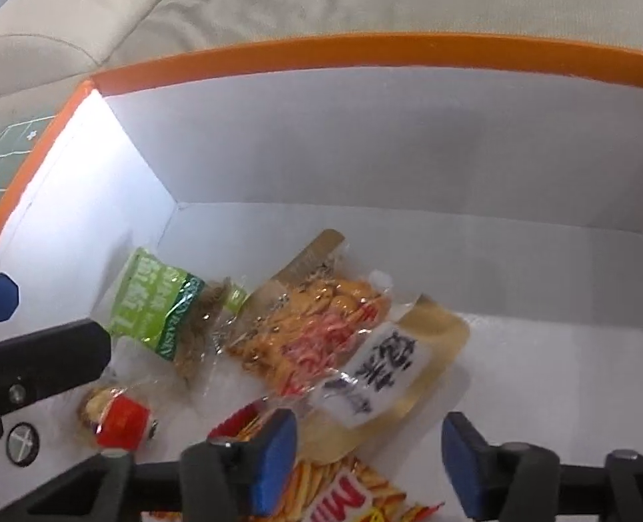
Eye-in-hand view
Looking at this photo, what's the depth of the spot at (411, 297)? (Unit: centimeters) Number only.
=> 23.8
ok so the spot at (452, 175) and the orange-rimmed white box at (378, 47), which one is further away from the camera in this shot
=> spot at (452, 175)
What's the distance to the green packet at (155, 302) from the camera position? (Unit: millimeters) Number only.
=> 225
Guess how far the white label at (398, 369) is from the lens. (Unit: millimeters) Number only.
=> 198
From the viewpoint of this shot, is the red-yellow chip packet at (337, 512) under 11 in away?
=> Yep
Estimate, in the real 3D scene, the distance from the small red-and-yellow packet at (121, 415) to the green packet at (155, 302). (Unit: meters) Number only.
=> 0.055
